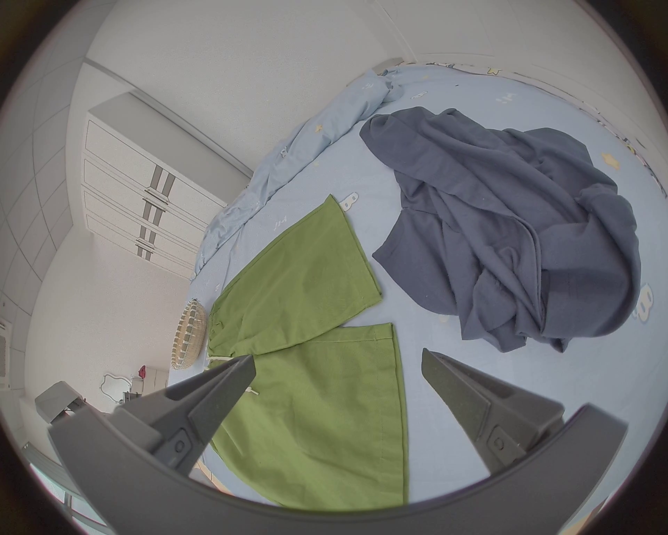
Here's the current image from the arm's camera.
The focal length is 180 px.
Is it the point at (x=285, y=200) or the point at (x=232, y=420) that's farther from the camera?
the point at (x=285, y=200)
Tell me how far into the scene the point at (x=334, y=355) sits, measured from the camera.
around 20.7 cm
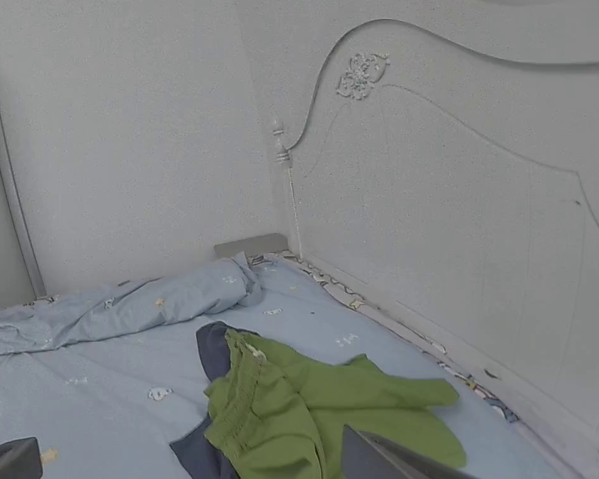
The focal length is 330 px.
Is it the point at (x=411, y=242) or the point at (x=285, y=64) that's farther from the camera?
the point at (x=285, y=64)
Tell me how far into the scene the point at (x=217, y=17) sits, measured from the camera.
around 172.3 cm
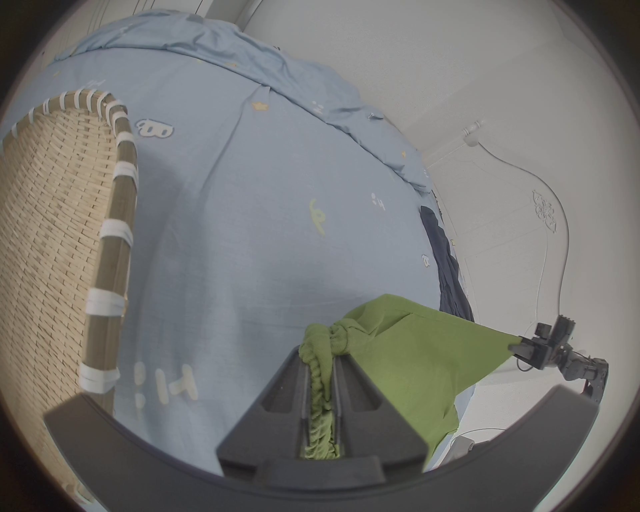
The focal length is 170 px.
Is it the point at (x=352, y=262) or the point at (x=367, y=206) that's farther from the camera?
the point at (x=367, y=206)
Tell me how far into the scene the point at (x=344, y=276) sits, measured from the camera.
around 21.9 cm
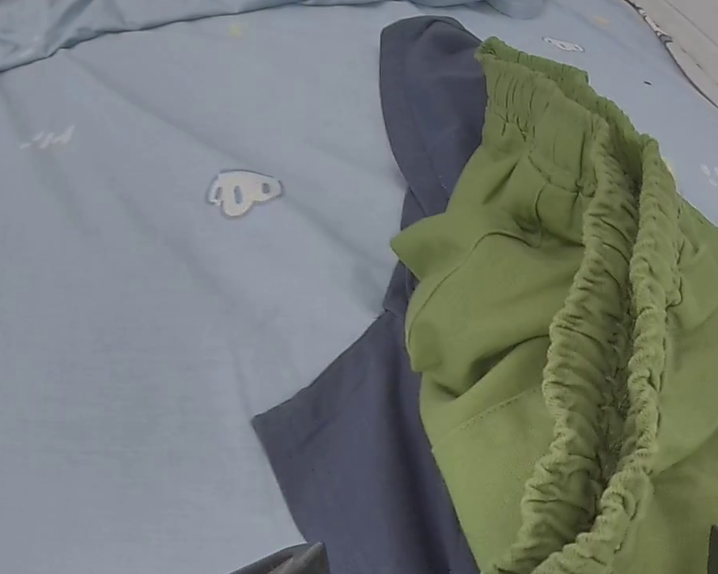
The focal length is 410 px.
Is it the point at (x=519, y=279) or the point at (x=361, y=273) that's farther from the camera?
the point at (x=361, y=273)
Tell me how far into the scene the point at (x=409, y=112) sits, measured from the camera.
around 29.1 cm
